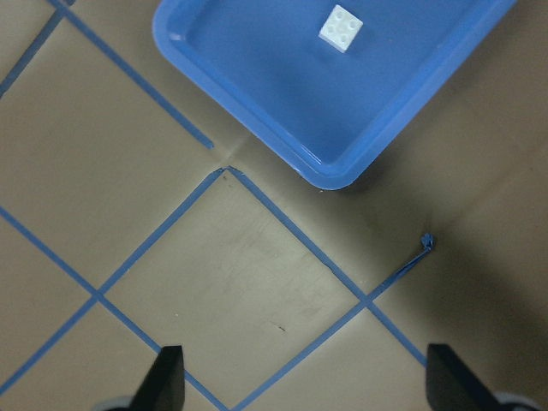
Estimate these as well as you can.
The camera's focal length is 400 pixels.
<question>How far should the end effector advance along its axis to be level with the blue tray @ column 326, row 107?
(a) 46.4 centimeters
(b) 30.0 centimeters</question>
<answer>b</answer>
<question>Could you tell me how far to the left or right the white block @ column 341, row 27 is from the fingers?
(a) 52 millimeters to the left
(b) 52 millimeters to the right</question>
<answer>b</answer>
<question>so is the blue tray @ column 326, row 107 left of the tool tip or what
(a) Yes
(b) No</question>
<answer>b</answer>
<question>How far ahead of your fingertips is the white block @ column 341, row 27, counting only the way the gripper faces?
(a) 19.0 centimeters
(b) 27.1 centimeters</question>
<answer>b</answer>
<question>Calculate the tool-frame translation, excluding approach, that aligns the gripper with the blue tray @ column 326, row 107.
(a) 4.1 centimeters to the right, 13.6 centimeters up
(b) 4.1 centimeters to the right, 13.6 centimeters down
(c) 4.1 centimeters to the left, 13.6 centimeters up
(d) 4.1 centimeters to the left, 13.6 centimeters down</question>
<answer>a</answer>
